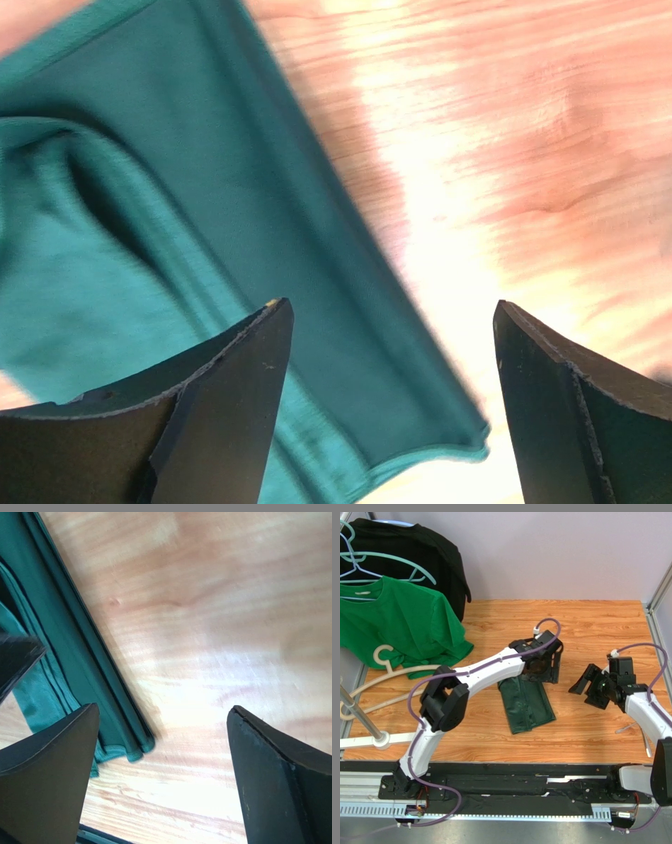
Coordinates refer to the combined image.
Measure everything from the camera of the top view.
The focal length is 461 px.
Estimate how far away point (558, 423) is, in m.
0.09
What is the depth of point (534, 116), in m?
0.20
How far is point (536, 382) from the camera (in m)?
0.10
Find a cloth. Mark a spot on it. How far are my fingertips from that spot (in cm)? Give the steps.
Where the fingertips would meet: at (392, 313), depth ≈ 14.9 cm
Cloth: at (149, 207), depth ≈ 18.0 cm
Forward = object depth − fingertip depth = 18.0 − 14.9 = 3.1 cm
Right of the fingertips ≈ -9.6 cm
Down from the fingertips ≈ -3.7 cm
Distance = √(forward² + right² + down²) = √(3.1² + (-9.6)² + (-3.7)²) = 10.7 cm
